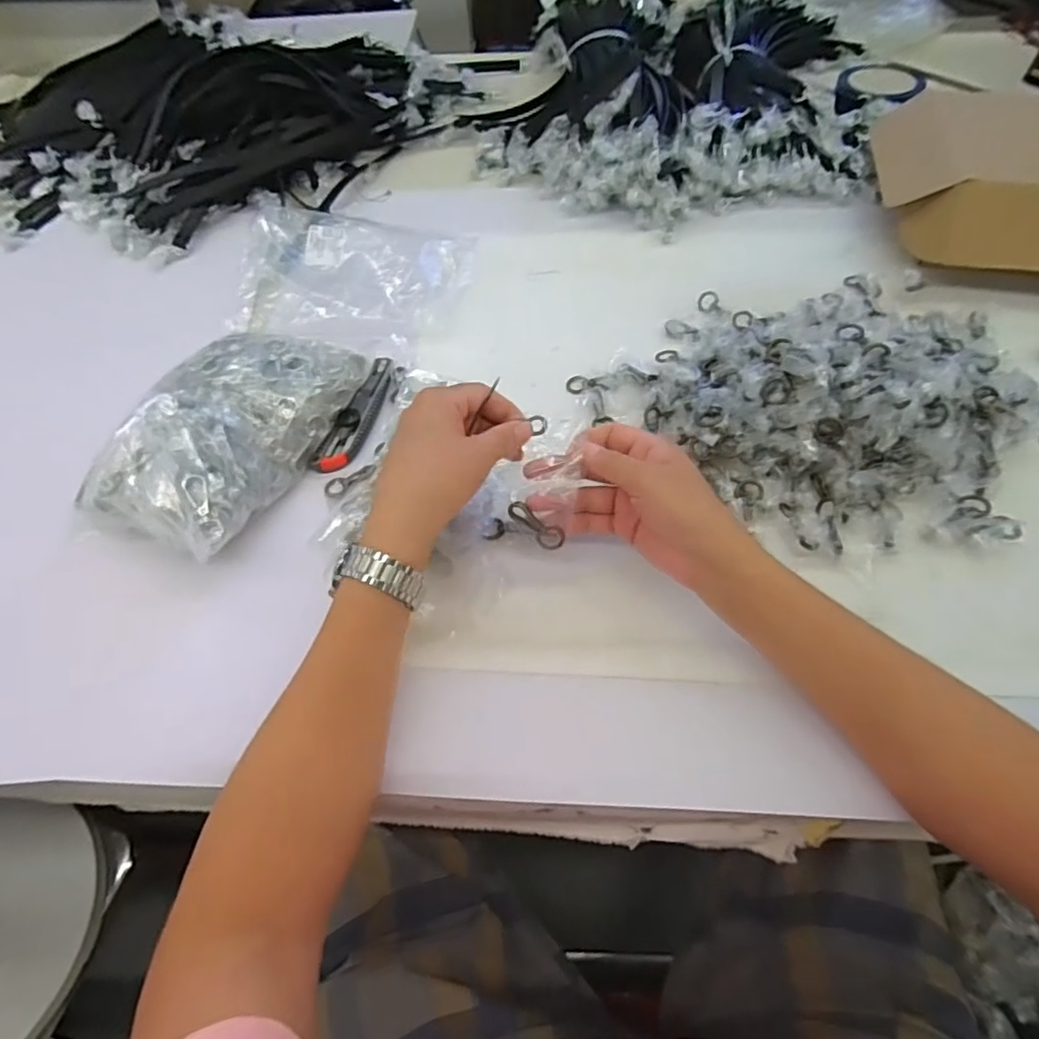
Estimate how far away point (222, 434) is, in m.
0.478
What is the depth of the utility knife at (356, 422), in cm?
57.2
